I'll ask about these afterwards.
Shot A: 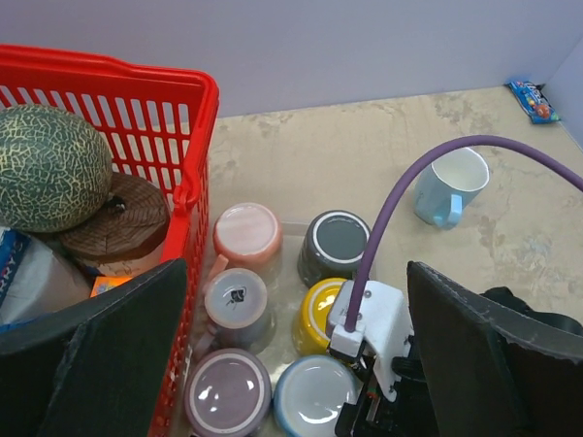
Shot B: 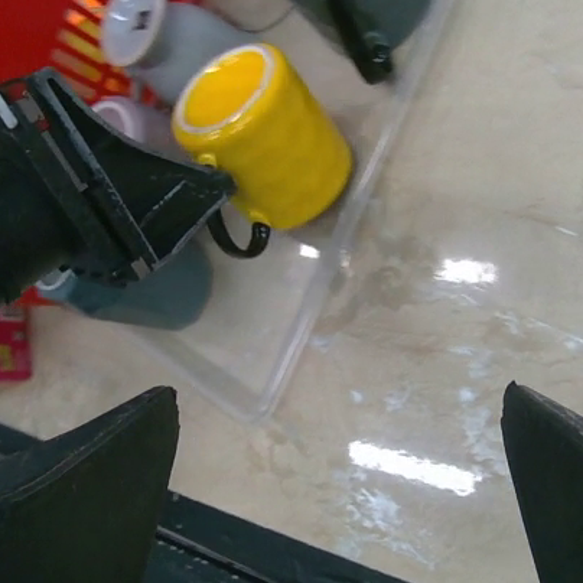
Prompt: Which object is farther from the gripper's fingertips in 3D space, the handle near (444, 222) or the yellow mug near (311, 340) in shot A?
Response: The handle

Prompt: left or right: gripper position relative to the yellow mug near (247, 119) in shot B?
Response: Right

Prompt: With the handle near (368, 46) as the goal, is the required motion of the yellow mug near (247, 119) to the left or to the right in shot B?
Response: Right

